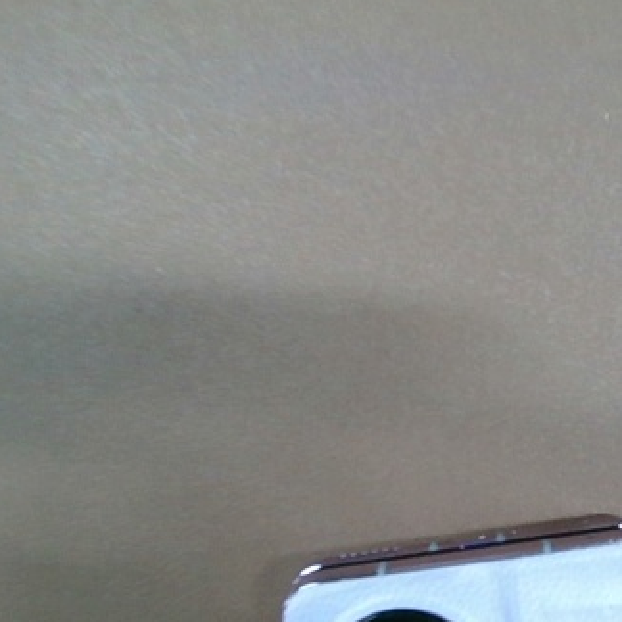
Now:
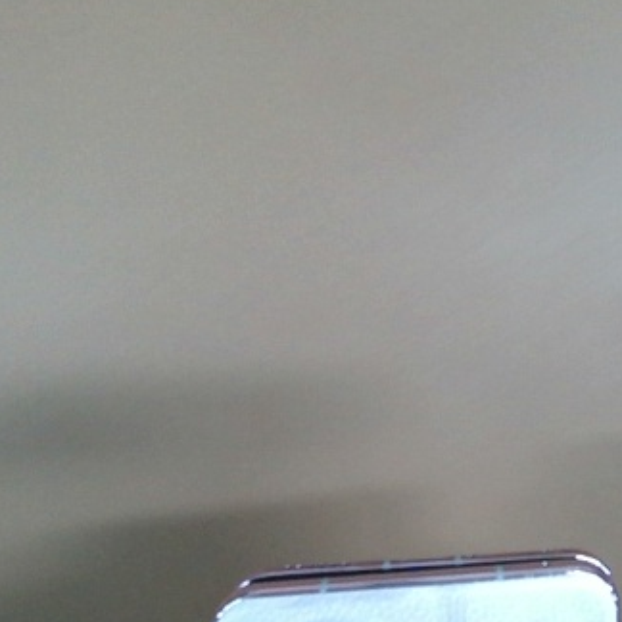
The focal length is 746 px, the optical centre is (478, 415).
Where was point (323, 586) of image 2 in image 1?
moved
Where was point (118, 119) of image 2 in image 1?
out of view
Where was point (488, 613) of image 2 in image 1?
moved
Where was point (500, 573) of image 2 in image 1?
moved
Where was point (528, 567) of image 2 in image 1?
moved
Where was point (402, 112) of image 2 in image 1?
out of view
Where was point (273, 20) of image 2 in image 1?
out of view
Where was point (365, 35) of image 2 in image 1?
out of view
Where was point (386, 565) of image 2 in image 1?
moved
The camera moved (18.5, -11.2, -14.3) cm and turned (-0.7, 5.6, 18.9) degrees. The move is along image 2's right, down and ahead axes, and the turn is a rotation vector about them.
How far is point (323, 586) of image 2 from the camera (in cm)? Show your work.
In image 1: it moved, so can't triangulate
Estimated depth ~ 13.4 cm
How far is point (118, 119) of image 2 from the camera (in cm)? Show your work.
In image 1: out of view, so can't triangulate
Estimated depth ~ 26.9 cm
